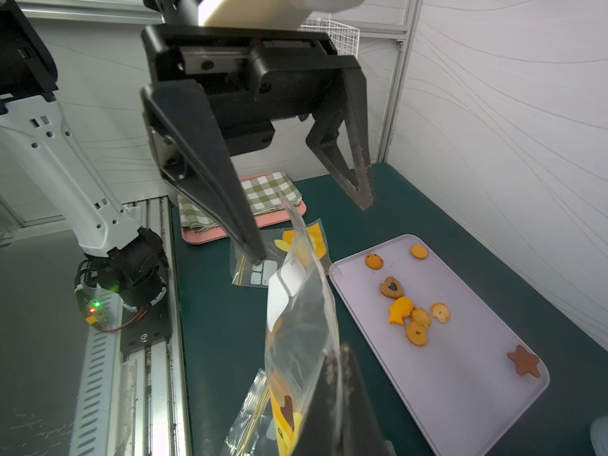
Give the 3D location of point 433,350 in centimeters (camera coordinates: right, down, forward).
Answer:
(24.3, 21.4, 45.4)

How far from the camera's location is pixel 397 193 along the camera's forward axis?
2.697 ft

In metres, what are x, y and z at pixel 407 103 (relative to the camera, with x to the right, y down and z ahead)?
(0.351, -0.391, 0.815)

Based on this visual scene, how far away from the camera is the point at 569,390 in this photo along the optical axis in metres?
0.403

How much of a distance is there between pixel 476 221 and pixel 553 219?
0.604 feet

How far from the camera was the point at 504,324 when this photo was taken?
490 mm

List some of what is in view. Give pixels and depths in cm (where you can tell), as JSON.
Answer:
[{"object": "lilac tray", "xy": [455, 355], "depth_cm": 44.9}, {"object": "resealable bag", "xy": [302, 315]}, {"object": "cookies", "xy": [406, 310], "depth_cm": 50.0}]

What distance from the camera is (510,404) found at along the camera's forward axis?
38.9cm

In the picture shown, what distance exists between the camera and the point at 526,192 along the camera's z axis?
20.95 inches

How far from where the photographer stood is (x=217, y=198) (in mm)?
136

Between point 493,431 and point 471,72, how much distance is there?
71.4 cm

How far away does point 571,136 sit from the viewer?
433 mm

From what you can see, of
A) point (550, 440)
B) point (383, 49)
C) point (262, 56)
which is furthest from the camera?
point (383, 49)

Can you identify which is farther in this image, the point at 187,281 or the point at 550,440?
the point at 187,281

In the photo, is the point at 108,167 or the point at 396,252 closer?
the point at 396,252

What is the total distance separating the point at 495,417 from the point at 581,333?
0.311 m

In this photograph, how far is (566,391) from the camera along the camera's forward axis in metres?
0.402

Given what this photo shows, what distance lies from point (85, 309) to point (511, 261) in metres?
0.917
